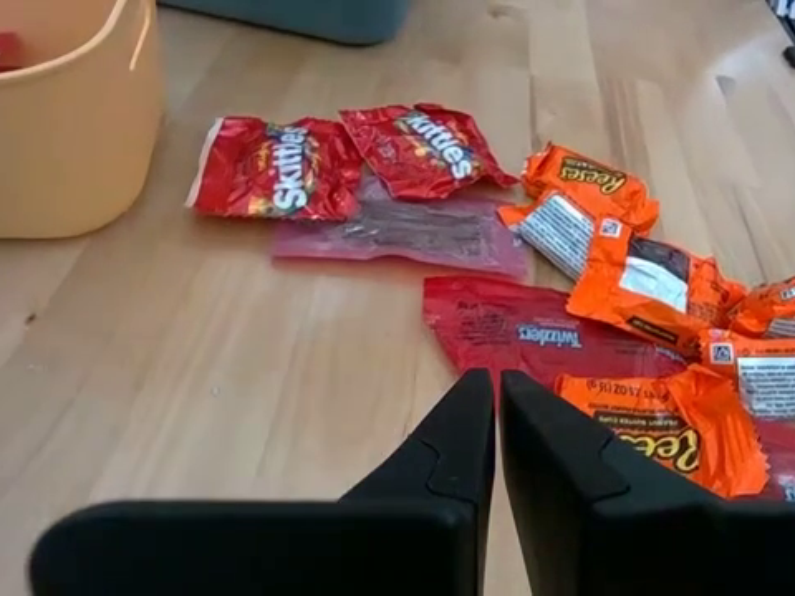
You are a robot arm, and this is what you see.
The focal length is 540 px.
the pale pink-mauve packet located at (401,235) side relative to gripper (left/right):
Left
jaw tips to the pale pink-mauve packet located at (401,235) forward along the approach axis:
139 mm
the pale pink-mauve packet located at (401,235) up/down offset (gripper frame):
Up by 2 mm
